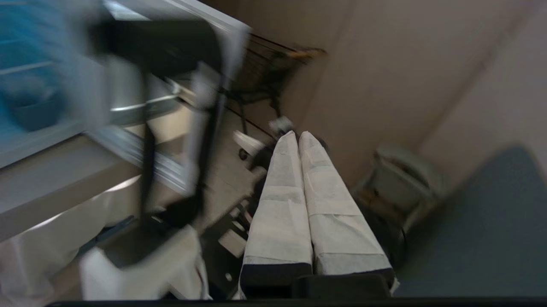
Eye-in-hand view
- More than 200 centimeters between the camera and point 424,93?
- No.
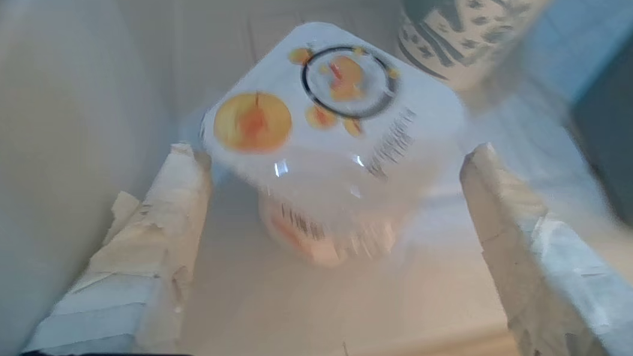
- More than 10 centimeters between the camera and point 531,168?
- Yes.
